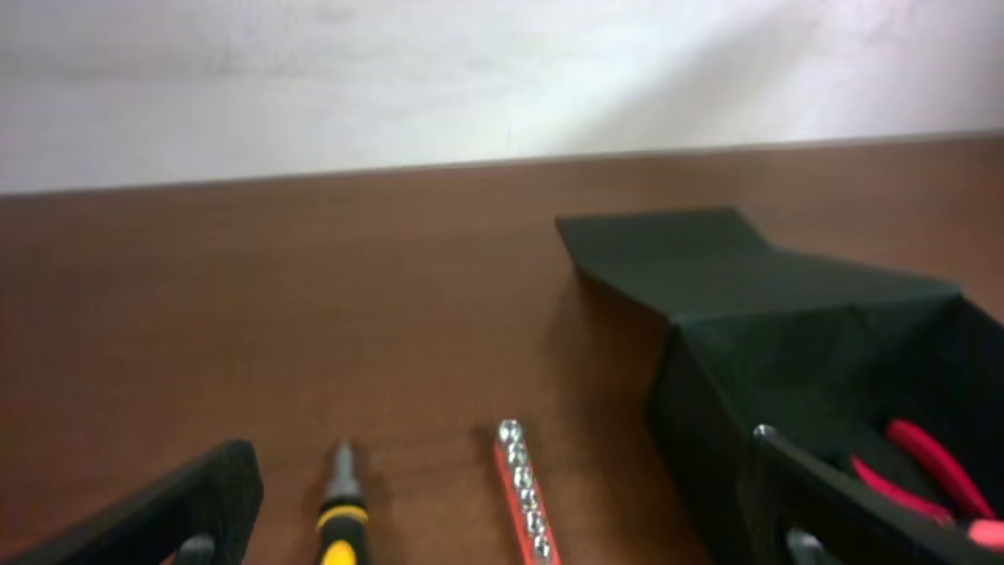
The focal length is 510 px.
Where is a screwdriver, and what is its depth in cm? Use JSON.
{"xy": [342, 510], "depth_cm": 26.5}
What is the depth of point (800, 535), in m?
0.081
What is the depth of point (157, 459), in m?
0.318
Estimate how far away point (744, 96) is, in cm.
66.4
